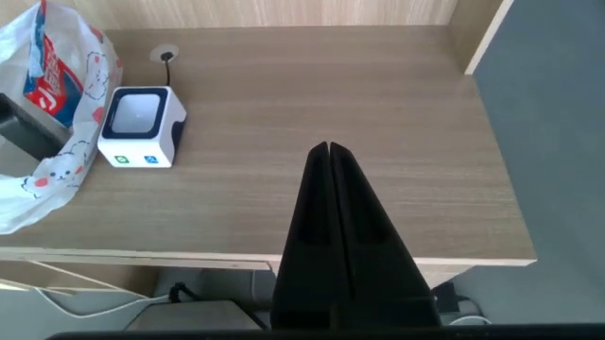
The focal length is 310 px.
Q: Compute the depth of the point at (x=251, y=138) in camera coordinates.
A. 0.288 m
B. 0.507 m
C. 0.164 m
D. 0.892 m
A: B
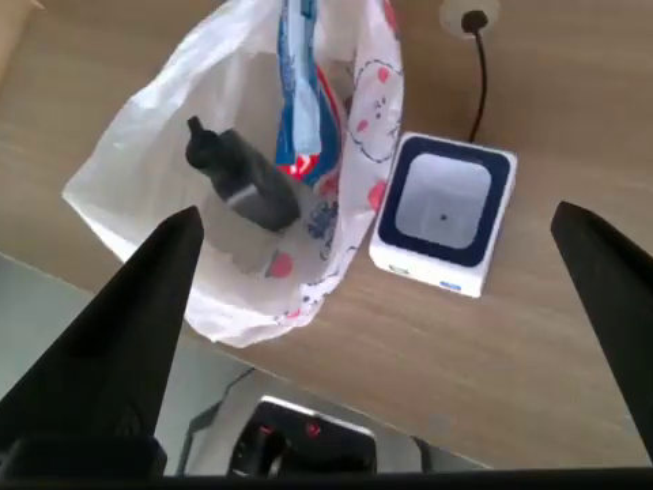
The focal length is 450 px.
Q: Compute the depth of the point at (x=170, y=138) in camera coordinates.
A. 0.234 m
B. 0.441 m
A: B
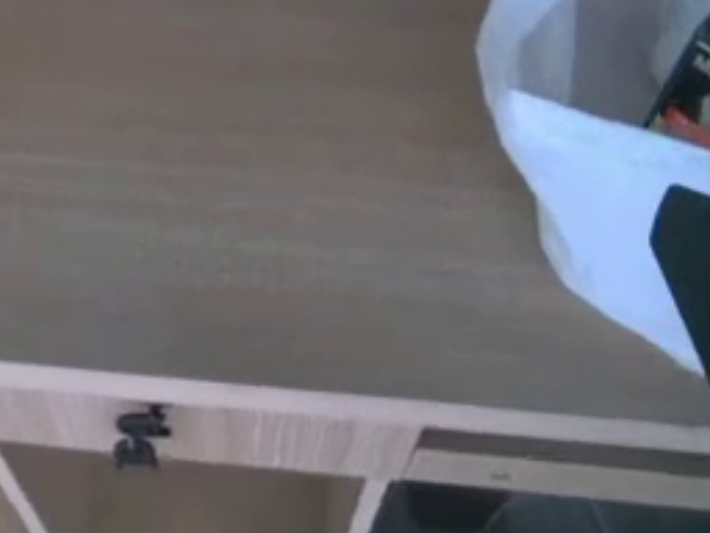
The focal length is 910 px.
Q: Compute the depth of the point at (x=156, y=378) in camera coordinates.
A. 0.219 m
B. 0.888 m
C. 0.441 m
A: C
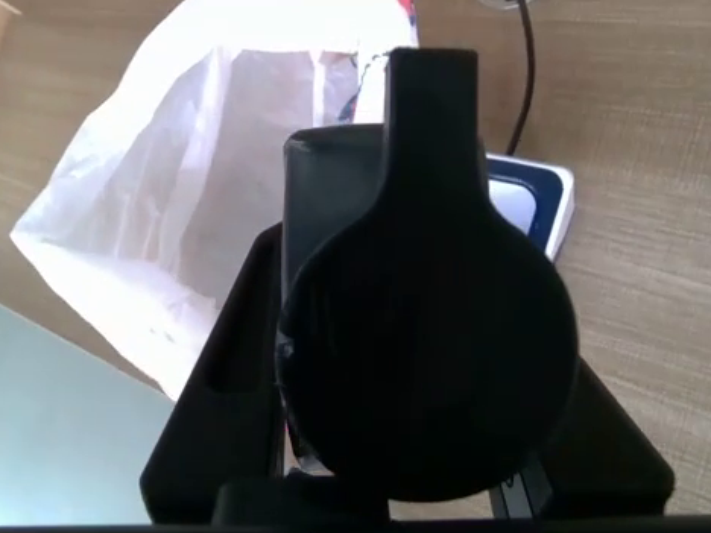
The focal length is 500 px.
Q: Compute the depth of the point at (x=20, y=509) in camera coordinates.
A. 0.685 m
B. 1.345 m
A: B
